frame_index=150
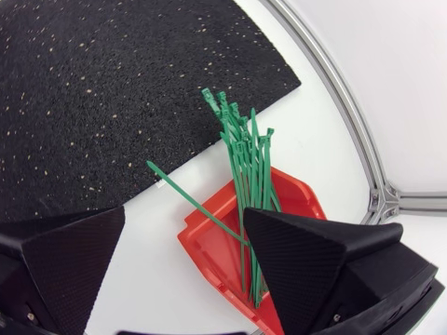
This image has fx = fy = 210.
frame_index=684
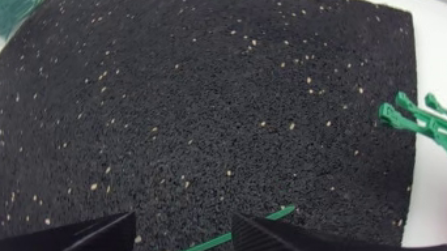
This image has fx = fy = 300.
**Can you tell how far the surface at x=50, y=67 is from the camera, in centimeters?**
Approximately 34.1 cm.

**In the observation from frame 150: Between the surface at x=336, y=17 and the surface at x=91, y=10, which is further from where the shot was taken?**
The surface at x=336, y=17.

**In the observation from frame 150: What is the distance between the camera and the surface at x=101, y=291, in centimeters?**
Approximately 24.6 cm.

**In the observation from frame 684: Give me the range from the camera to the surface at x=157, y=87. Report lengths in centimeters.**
Approximately 28.7 cm.

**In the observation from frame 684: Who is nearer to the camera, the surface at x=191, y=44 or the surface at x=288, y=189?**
The surface at x=288, y=189.

